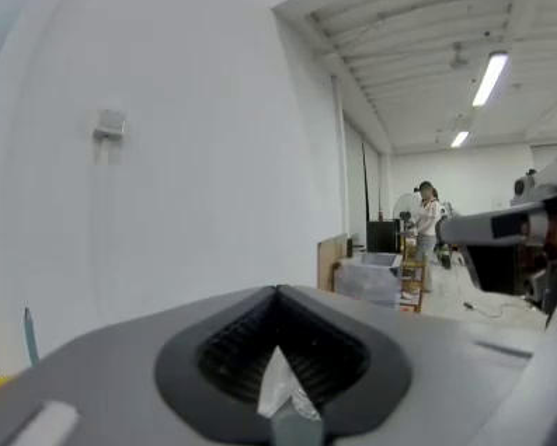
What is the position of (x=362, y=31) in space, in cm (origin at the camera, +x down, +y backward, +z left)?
(-194.9, -158.6, -92.0)

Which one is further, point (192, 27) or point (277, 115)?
point (277, 115)

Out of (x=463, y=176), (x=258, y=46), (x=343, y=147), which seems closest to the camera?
(x=258, y=46)

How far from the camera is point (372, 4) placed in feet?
4.035

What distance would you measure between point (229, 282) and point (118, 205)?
1.829 feet

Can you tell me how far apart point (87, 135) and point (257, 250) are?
86.1cm

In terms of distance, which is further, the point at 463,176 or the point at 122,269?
the point at 463,176

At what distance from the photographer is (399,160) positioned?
5.874 m

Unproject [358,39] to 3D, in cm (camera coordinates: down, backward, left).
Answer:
(-197.8, -173.9, -92.5)

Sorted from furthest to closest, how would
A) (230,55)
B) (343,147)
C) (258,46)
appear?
1. (343,147)
2. (258,46)
3. (230,55)

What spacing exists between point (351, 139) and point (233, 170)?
3140mm

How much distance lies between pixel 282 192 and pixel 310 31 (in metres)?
1.568

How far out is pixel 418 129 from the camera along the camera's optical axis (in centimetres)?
443.1

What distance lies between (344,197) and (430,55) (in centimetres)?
217.7

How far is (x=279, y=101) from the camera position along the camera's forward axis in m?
1.219

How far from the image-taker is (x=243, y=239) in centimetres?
99.6

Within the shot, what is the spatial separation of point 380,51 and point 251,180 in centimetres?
243.1

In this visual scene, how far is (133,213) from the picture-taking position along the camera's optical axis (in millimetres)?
591

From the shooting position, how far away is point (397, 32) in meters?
1.544

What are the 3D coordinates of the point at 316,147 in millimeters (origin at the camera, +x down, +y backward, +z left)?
(-610, -1655, -317)

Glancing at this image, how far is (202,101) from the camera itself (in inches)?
29.83

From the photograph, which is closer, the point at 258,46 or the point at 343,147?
the point at 258,46

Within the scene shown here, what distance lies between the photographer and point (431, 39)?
1549 millimetres
